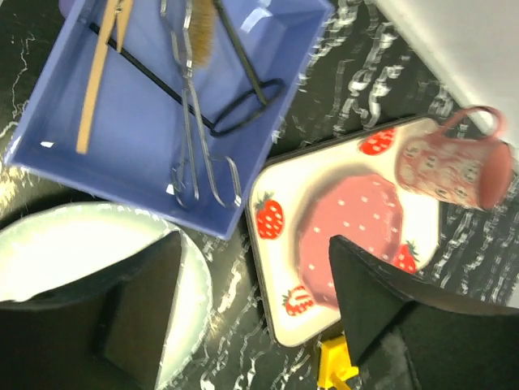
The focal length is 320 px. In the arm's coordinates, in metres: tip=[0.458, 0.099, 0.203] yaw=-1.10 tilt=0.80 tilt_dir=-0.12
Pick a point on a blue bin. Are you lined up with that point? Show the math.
Blue bin: at (138, 127)
Spot straight below the gripper: (162, 179)
Error right in the picture ≈ -0.018 m
Error up in the picture ≈ 0.048 m
Picture right, in the arm's axes = (cos(yaw), sin(yaw)) = (cos(-1.10), sin(-1.10)) = (0.454, -0.891)
Picture up, in the arm's axes = (-sin(yaw), cos(yaw)) = (0.891, 0.454)
Move = error right × picture right + error up × picture up = -0.018 × (0.454, -0.891) + 0.048 × (0.891, 0.454) = (0.035, 0.038) m
Target = tip + move = (0.458, 0.099) + (0.035, 0.038) = (0.493, 0.137) m
Distance to move = √(0.035² + 0.038²) = 0.052 m
Lined up (within 0.02 m)? 0.052 ≥ 0.02, so no
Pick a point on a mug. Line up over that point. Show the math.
Mug: at (465, 172)
Spot straight below the gripper: (162, 179)
Error right in the picture ≈ 0.337 m
Error up in the picture ≈ -0.001 m
Picture right, in the arm's axes = (cos(yaw), sin(yaw)) = (cos(-1.10), sin(-1.10)) = (0.454, -0.891)
Picture up, in the arm's axes = (-sin(yaw), cos(yaw)) = (0.891, 0.454)
Move = error right × picture right + error up × picture up = 0.337 × (0.454, -0.891) + (-0.001) × (0.891, 0.454) = (0.152, -0.301) m
Target = tip + move = (0.458, 0.099) + (0.152, -0.301) = (0.610, -0.202) m
Distance to move = √(0.152² + (-0.301)²) = 0.337 m
Lined up before the move (within 0.02 m)? 0.337 ≥ 0.02, so no
